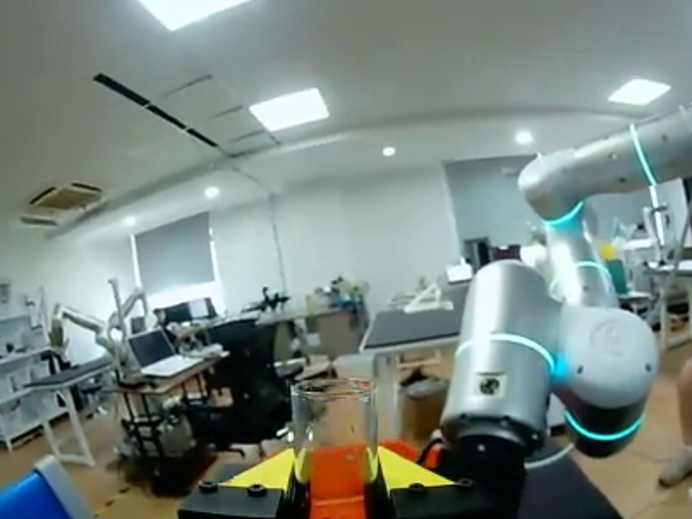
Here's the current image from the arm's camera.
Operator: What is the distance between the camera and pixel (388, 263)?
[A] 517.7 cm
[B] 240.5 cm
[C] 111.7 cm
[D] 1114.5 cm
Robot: [A]
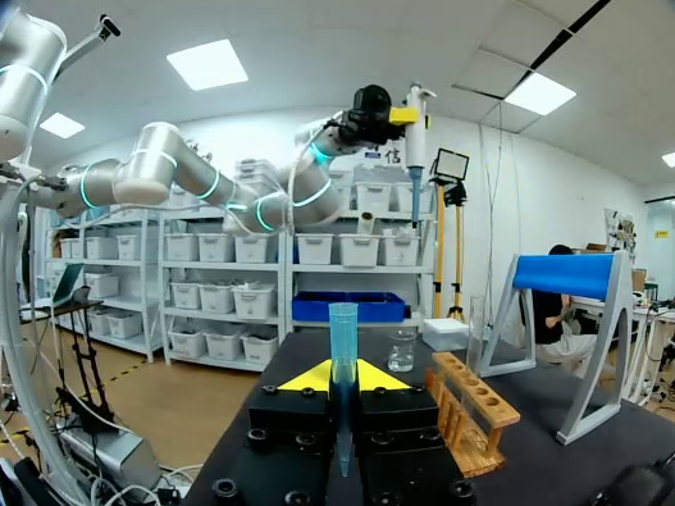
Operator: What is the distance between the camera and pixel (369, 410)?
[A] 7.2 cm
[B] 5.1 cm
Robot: [A]
